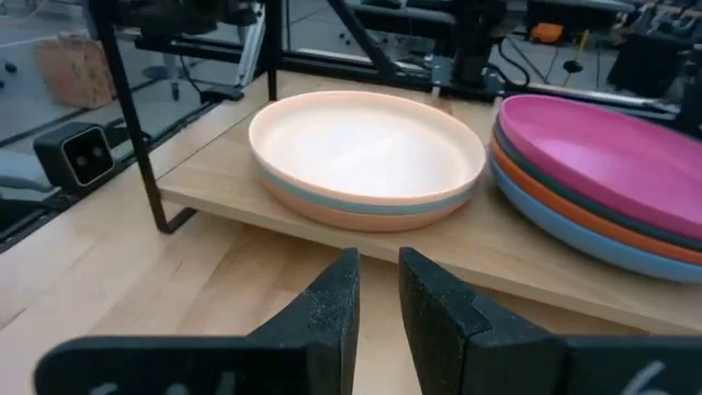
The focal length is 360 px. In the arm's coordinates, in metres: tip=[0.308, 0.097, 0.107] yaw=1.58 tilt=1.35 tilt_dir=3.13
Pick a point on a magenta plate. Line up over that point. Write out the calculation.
Magenta plate: pixel (614, 159)
Spot straight below the gripper: below the picture
Error right in the picture ≈ 0.212 m
Error up in the picture ≈ 0.178 m
Picture right, in the arm's axes = (cos(yaw), sin(yaw)) = (cos(1.58), sin(1.58)) = (-0.009, 1.000)
Picture up, in the arm's axes = (-sin(yaw), cos(yaw)) = (-1.000, -0.009)
Move = error right × picture right + error up × picture up = 0.212 × (-0.009, 1.000) + 0.178 × (-1.000, -0.009) = (-0.180, 0.210) m
Goal = tip + move = (0.308, 0.097) + (-0.180, 0.210) = (0.128, 0.307) m
Length of the move = √((-0.180)² + 0.210²) = 0.277 m
Lined up before moving (within 0.02 m)? 0.277 ≥ 0.02, so no
